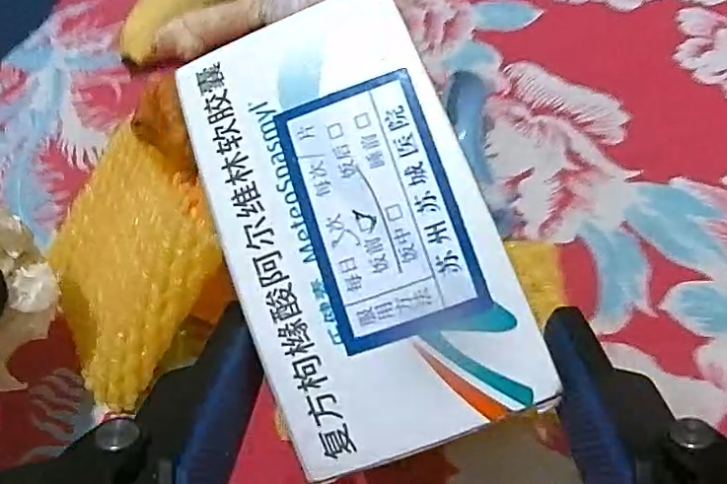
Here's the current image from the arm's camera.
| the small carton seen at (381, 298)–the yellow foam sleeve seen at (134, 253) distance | 12 centimeters |
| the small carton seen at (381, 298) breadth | 5 centimeters |
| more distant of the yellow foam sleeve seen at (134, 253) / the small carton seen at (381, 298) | the yellow foam sleeve |
